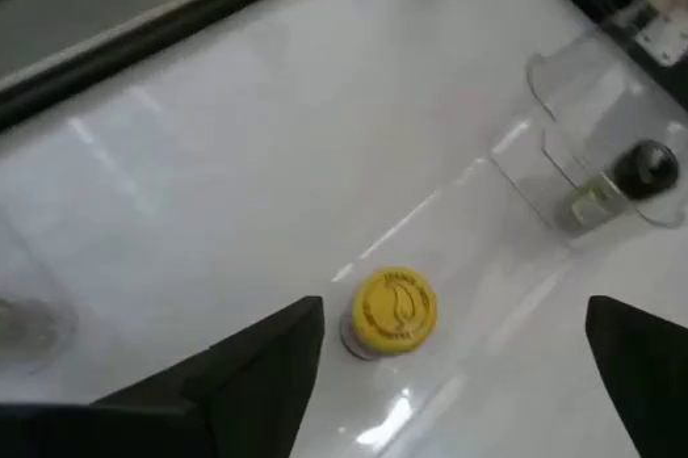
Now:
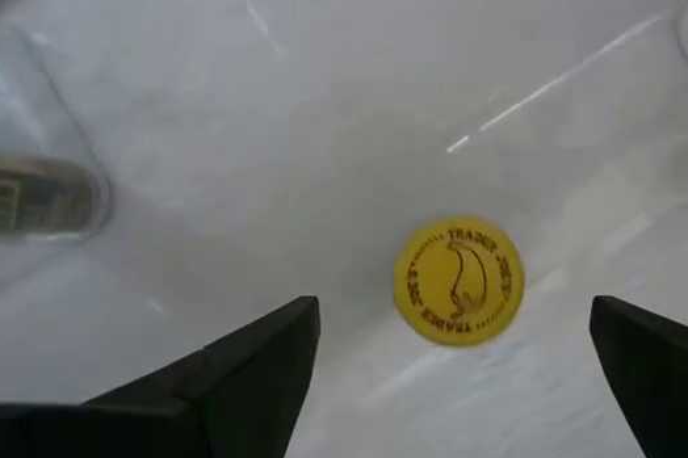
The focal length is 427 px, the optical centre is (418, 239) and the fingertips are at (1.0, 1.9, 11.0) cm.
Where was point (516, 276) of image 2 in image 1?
[431, 299]
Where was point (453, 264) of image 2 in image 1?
[391, 295]
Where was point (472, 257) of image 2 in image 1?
[401, 289]
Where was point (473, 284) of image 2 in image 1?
[405, 304]
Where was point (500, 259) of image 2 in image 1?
[419, 288]
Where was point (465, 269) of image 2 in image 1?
[399, 296]
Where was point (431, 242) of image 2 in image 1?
[373, 284]
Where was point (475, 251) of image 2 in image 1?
[403, 285]
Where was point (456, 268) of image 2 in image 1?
[393, 297]
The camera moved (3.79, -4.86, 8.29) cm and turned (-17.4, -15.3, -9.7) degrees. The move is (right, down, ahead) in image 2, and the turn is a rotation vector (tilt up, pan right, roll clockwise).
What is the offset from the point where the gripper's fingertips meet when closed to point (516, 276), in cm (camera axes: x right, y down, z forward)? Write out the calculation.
In image 1: (431, 299)
Lens distortion: small
Corrected for the turn = (431, 299) rotated by (17.4, 15.3, 9.7) degrees = (550, 179)
Shift in y = 179 - 276 = -97 px
Pixels from centre = 179 - 239 = -60 px
Depth = (focal length * move down - pixels from centre * move ahead) / shift = (427 * (-4.86) - (-60) * 8.29) / (-97) = (-2075.22 - (-497.4)) / (-97) = -1577.82 / (-97) = 16.3 cm
Right of the camera = (x - centre x) * depth / focal length = (516 - 418) * 16.3 / 427 = 3.7 cm
Down from the camera = (y - centre y) * depth / focal length = (276 - 239) * 16.3 / 427 = 1.4 cm
Offset = (right, down, depth) - fingertips = (3.7, 1.4, 16.3) - (1.0, 1.9, 11.0) = (2.7, -0.5, 5.3) cm
Between the fingers? no
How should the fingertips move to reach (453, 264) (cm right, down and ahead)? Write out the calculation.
In image 1: (391, 295)
Lens distortion: small
Corrected for the turn = (391, 295) rotated by (17.4, 15.3, 9.7) degrees = (509, 168)
Shift in y = 168 - 264 = -96 px
Pixels from centre = 168 - 239 = -71 px
Depth = (focal length * move down - pixels from centre * move ahead) / shift = (427 * (-4.86) - (-71) * 8.29) / (-96) = (-2075.22 - (-588.59)) / (-96) = -1486.63 / (-96) = 15.5 cm
Right of the camera = (x - centre x) * depth / focal length = (453 - 418) * 15.5 / 427 = 1.3 cm
Down from the camera = (y - centre y) * depth / focal length = (264 - 239) * 15.5 / 427 = 0.9 cm
Offset = (right, down, depth) - fingertips = (1.3, 0.9, 15.5) - (1.0, 1.9, 11.0) = (0.3, -1.0, 4.5) cm
Between the fingers? no
